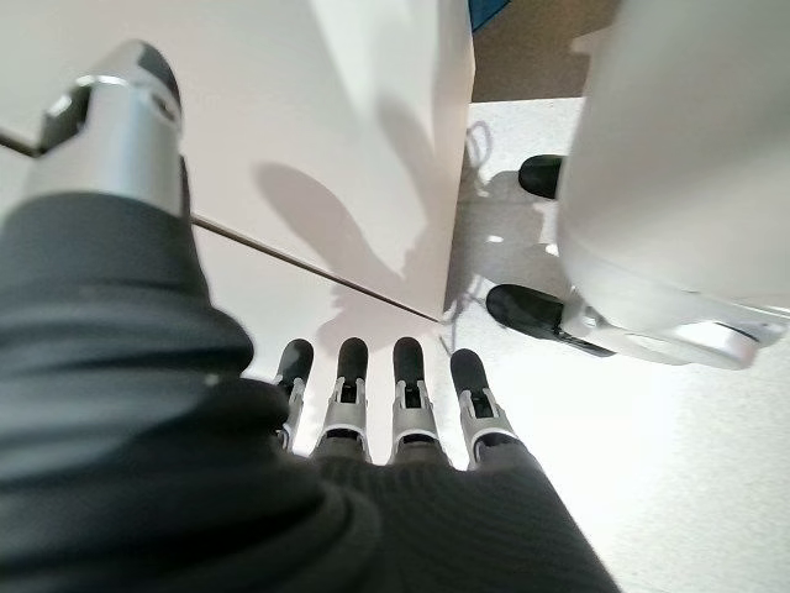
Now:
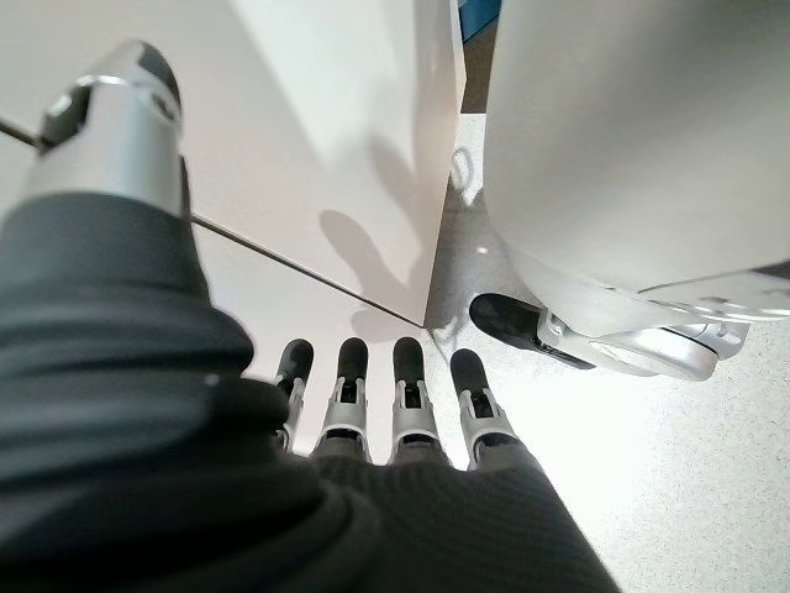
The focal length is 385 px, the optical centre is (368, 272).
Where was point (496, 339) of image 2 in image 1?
[514, 329]
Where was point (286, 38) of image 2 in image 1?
[322, 40]
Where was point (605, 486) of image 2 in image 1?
[628, 470]
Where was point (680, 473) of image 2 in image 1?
[703, 456]
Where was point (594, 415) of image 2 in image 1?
[615, 402]
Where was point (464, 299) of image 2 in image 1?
[480, 290]
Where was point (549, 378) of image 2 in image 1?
[569, 366]
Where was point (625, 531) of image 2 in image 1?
[649, 514]
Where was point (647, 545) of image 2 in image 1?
[671, 527]
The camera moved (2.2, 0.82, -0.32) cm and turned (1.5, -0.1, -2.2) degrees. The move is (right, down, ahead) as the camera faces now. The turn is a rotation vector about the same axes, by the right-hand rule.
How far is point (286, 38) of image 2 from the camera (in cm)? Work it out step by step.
Match in image 1: (322, 40)
Lens distortion: small
Corrected for the turn = (322, 40) rotated by (-1.5, 0.1, 2.2) degrees = (332, 52)
Disparity in x = 332 − 286 = 46 px
Pixels from centre = 332 − 368 = -36 px
Depth = (focal length × move right − pixels from centre × move ahead) / disparity = (385 × 2.2 − (-36) × (-0.32)) / 46 = (847 − 11.52) / 46 = 835.48 / 46 = 18.2 cm
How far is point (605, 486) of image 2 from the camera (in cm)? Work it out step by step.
Match in image 1: (628, 470)
Lens distortion: too large to triangulate
Estimated depth ≈ 50.7 cm
